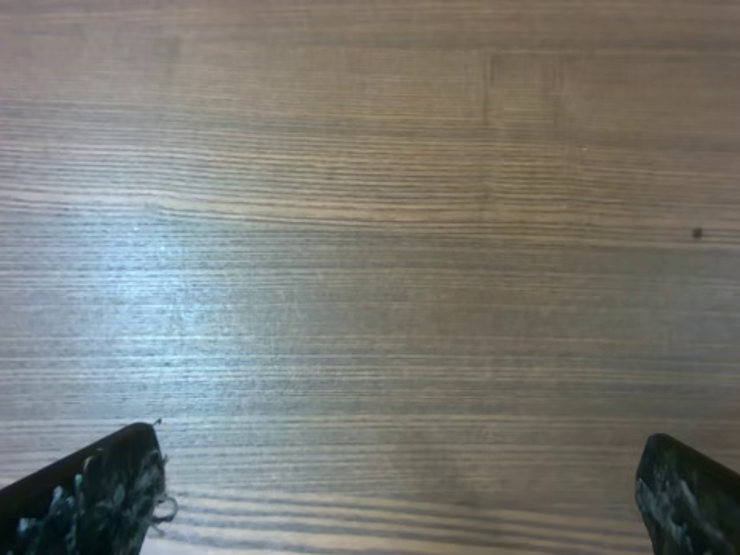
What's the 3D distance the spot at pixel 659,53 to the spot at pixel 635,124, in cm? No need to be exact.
About 5 centimeters, straight-line.

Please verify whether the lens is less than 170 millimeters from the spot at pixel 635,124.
no

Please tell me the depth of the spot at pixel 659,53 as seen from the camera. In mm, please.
254 millimeters or so.

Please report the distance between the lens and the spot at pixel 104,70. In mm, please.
Roughly 270 millimeters from the viewpoint.

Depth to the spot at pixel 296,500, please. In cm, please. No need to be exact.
It's about 21 centimeters away.

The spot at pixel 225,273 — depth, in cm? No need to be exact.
It's roughly 24 centimeters from the lens.

